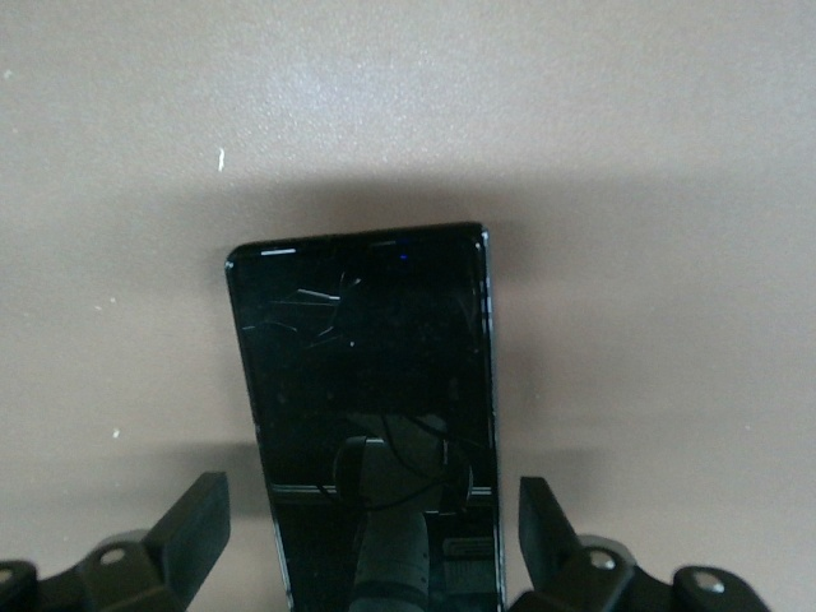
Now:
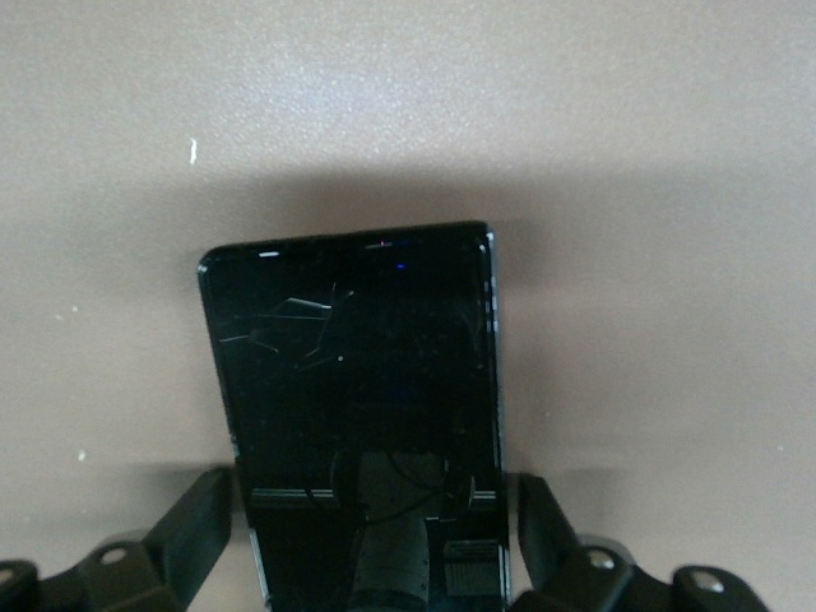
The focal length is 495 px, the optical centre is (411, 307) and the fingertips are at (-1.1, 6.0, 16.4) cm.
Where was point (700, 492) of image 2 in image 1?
[676, 469]
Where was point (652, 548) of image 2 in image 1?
[632, 520]
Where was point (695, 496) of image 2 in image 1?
[671, 472]
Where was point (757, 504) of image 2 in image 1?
[728, 479]
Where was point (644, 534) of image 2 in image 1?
[625, 508]
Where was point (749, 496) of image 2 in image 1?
[720, 472]
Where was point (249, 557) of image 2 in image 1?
[271, 534]
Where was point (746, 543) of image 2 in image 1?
[718, 515]
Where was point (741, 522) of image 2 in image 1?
[713, 495]
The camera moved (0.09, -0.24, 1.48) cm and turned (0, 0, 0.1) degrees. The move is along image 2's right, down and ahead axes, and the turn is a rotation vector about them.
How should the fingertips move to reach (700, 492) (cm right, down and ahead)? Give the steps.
In image 1: (676, 469)
Lens distortion: small
Corrected for the turn = (676, 469) rotated by (0, 0, -0.1) degrees = (676, 469)
Disparity in x = 676 − 700 = -24 px
Pixels from centre = 676 − 411 = 265 px
Depth = (focal length × move right − pixels from centre × move ahead) ÷ disparity = (495 × 0.09 − 265 × 1.48) ÷ (-24) = (44.55 − 392.2) ÷ (-24) = -347.65 ÷ (-24) = 14.5 cm
Right of the camera ≈ 8.6 cm
Down from the camera ≈ 5.5 cm
Offset = (right, down, depth) − fingertips = (8.6, 5.5, 14.5) − (-1.1, 6.0, 16.4) = (9.7, -0.5, -1.9) cm
Would closing now pinch that exact spot? no
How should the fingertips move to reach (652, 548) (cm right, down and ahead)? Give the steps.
In image 1: (632, 520)
Lens distortion: small
Corrected for the turn = (632, 520) rotated by (0, 0, -0.1) degrees = (632, 520)
Disparity in y = 520 − 548 = -28 px
Pixels from centre = 520 − 307 = 213 px
Depth = (focal length × move down − pixels from centre × move ahead) ÷ disparity = (495 × (-0.24) − 213 × 1.48) ÷ (-28) = (-118.8 − 315.24) ÷ (-28) = -434.04 ÷ (-28) = 15.5 cm
Right of the camera = (x − centre x) × depth ÷ focal length = (652 − 411) × 15.5 ÷ 495 = 7.5 cm
Down from the camera = (y − centre y) × depth ÷ focal length = (548 − 307) × 15.5 ÷ 495 = 7.5 cm
Offset = (right, down, depth) − fingertips = (7.5, 7.5, 15.5) − (-1.1, 6.0, 16.4) = (8.6, 1.5, -0.9) cm
Would closing now pinch that exact spot? no
